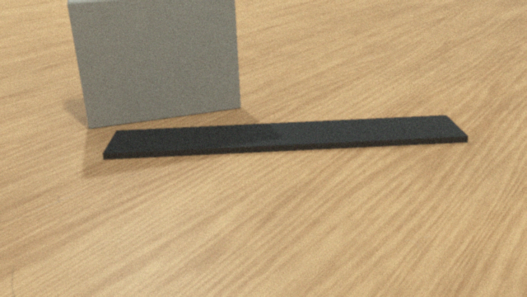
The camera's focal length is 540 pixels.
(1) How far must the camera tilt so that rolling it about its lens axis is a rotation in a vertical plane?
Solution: 23°.
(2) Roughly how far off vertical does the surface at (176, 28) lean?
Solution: 0°.
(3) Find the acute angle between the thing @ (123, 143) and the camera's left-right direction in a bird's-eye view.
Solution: 2°.
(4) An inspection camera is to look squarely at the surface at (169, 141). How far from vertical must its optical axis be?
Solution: 0°.
